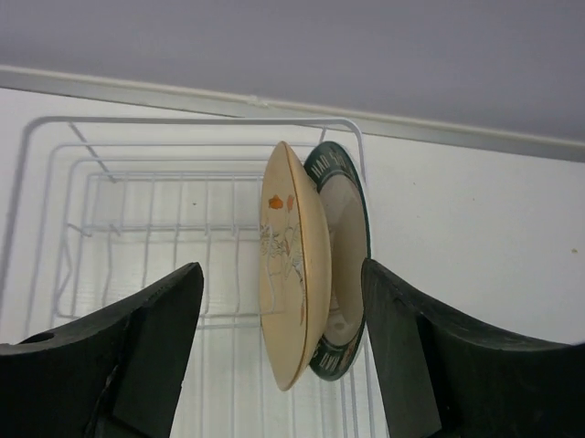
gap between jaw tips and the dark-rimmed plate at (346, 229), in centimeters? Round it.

12 cm.

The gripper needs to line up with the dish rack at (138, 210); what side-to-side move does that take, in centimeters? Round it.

Left: 17 cm.

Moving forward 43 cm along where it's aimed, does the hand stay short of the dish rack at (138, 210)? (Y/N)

N.

